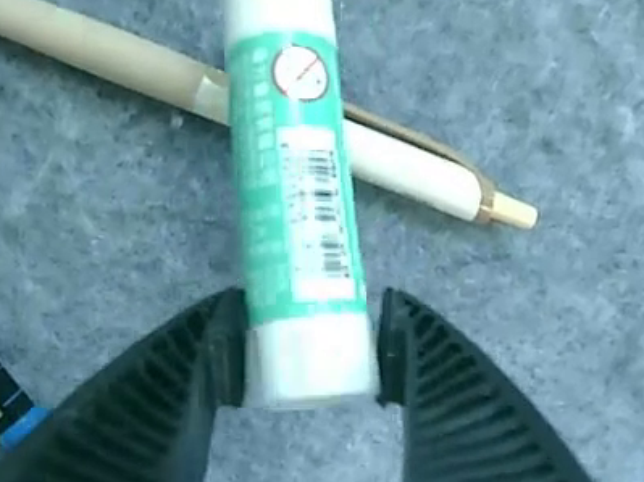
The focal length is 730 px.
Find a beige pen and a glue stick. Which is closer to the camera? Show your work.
Beige pen: pixel (394, 158), depth: about 15.3 cm
Glue stick: pixel (312, 345), depth: about 11.2 cm
Compare the depths: 11.2 < 15.3
Closer to the camera: glue stick
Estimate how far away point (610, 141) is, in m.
0.163
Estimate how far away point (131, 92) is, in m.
0.159
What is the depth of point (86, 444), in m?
0.089
